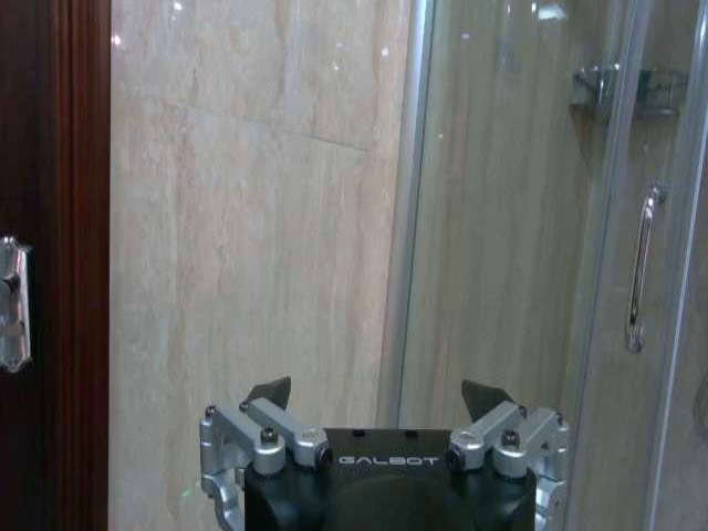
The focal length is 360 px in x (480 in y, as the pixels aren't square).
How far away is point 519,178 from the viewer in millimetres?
582

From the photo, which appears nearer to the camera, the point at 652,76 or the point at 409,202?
the point at 652,76

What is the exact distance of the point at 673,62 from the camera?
43.6 centimetres

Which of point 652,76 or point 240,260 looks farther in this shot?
point 240,260

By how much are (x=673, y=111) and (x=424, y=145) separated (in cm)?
39.9

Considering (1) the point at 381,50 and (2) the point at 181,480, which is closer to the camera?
(2) the point at 181,480

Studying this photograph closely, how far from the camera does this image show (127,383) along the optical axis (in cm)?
53.7

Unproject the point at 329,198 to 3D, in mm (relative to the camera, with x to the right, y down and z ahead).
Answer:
(-59, -99, 686)

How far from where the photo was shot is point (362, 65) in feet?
2.28

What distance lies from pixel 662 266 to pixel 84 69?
29.00 inches

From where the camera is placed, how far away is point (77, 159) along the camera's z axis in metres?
0.46

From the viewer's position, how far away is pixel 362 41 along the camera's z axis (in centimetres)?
68.8

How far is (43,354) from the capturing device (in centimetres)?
51.5

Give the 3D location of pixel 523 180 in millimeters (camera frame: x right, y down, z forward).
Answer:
(260, -104, 577)

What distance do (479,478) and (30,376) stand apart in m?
0.69

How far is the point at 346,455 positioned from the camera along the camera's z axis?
129 millimetres

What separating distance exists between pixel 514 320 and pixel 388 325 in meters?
0.27

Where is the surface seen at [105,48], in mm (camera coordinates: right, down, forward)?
(-326, -211, 462)

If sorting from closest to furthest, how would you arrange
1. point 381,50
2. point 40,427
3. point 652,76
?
point 652,76 < point 40,427 < point 381,50

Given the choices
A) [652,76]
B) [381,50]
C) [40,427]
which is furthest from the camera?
[381,50]

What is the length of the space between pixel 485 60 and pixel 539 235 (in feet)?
0.85

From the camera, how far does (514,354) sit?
57.8 centimetres

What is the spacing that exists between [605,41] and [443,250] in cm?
34.2
